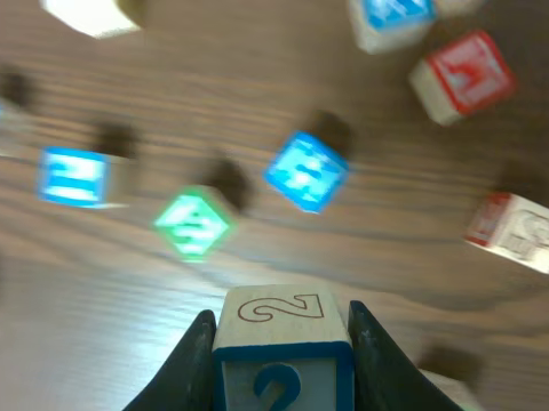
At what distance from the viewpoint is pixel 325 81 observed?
210 millimetres

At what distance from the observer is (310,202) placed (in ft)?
0.60

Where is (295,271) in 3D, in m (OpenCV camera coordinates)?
(0.012, 0.038, 0.217)

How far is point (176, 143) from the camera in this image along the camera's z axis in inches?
8.67

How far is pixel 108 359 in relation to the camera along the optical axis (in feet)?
0.76

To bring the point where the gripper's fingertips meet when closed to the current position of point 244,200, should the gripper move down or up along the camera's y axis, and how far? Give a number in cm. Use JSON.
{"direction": "up", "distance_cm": 3.7}

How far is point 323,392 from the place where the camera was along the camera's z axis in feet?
0.26

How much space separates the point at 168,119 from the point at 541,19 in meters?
0.21

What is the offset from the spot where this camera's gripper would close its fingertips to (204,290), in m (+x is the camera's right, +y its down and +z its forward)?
(-0.042, 0.017, 0.128)

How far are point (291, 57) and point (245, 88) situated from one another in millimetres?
31

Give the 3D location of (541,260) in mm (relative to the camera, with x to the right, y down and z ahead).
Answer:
(126, 26, 175)

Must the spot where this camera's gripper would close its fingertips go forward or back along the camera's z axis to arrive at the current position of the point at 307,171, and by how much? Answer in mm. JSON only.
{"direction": "forward", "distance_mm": 88}

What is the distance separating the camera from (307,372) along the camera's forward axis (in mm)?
78

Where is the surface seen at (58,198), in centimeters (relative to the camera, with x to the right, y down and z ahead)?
(-11.6, -0.4, 19.8)

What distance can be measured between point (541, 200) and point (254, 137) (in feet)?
0.53

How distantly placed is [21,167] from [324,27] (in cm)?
20.4

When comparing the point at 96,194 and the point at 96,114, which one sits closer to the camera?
the point at 96,194

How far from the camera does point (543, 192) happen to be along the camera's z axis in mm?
201

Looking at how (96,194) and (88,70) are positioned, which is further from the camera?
(88,70)

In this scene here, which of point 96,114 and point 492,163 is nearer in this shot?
point 492,163

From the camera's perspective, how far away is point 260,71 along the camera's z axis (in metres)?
0.21

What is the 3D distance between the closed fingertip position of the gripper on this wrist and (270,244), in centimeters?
12.3

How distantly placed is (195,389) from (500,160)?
203 millimetres

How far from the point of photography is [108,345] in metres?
0.23

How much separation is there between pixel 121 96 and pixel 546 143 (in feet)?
0.80
